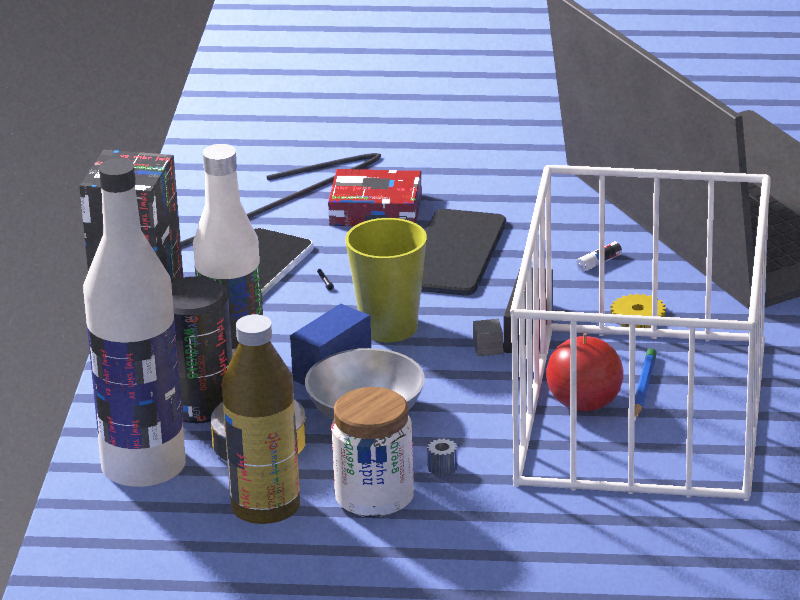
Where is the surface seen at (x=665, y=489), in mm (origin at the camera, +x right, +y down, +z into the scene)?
(232, 165, 2543)

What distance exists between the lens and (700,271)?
2.875 m

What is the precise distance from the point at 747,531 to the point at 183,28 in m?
2.510

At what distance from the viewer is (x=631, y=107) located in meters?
2.874

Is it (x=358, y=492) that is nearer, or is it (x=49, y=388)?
(x=358, y=492)

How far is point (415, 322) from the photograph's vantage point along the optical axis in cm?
278.8

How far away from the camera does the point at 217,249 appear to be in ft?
8.709

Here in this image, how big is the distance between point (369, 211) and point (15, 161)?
5.182 feet

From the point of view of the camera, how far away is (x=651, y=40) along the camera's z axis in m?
3.334

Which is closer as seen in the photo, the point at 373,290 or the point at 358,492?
the point at 358,492

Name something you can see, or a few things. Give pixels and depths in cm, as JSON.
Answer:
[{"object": "block", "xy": [328, 338], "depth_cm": 269.6}, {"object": "gear", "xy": [442, 457], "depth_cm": 257.7}]

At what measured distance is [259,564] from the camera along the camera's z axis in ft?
8.132

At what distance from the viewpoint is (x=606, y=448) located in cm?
261.5

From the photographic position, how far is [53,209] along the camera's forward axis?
4308 millimetres

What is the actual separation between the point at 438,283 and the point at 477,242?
8.9 centimetres

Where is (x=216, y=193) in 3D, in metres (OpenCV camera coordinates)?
(-0.166, -0.096, 2.639)

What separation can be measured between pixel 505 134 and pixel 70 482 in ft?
2.509
